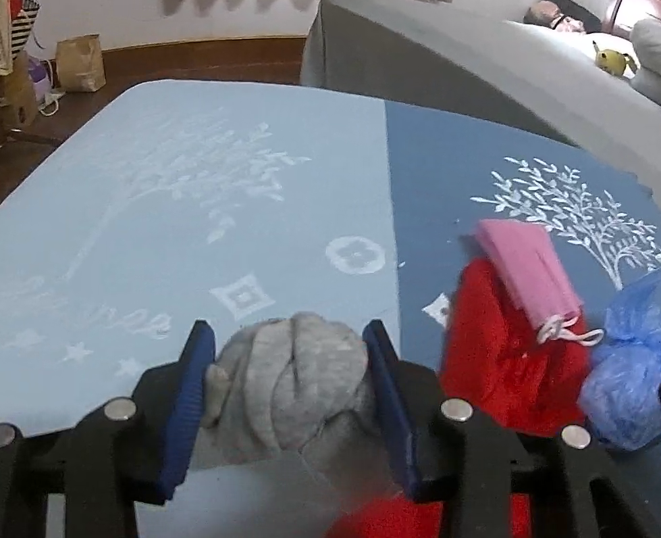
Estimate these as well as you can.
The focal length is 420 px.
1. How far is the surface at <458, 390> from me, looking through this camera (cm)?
16.9 centimeters.
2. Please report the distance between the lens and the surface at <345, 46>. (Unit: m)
1.304 meters.
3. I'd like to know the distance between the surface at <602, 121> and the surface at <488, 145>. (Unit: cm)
56.0 centimeters.
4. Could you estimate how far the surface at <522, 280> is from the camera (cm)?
20.2 centimeters.
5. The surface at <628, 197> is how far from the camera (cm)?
35.3 centimeters.
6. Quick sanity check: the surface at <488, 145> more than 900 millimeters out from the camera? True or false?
False.
